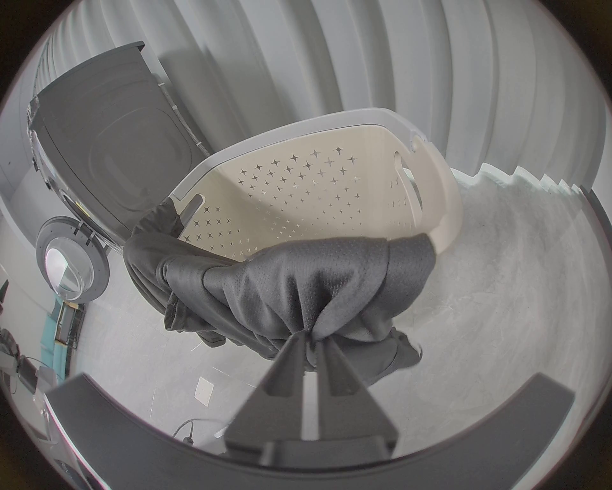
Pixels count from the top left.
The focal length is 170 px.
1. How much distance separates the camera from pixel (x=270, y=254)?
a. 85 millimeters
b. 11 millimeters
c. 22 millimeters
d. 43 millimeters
a. 85 millimeters
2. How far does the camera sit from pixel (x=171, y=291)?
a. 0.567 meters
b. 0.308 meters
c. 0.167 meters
c. 0.167 meters
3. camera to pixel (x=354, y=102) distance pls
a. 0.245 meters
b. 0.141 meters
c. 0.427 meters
c. 0.427 meters
